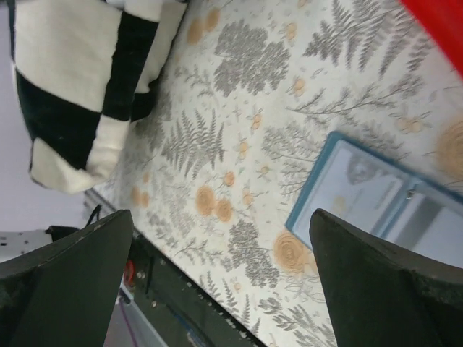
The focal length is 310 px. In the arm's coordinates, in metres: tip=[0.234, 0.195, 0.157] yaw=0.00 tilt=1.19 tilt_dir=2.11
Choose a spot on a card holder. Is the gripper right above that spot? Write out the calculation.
Card holder: at (359, 186)
Going straight down, the gripper lands at: (368, 205)
Error right in the picture ≈ -0.006 m
Error up in the picture ≈ 0.015 m
Picture right, in the arm's axes = (cos(yaw), sin(yaw)) = (cos(0.00), sin(0.00)) = (1.000, 0.000)
Picture up, in the arm's axes = (-sin(yaw), cos(yaw)) = (0.000, 1.000)
Move = error right × picture right + error up × picture up = -0.006 × (1.000, 0.000) + 0.015 × (0.000, 1.000) = (-0.006, 0.015) m
New position = tip + move = (0.234, 0.195) + (-0.006, 0.015) = (0.228, 0.210) m
Distance to move = √((-0.006)² + 0.015²) = 0.016 m
Lined up (within 0.02 m)? 0.016 < 0.02, so yes
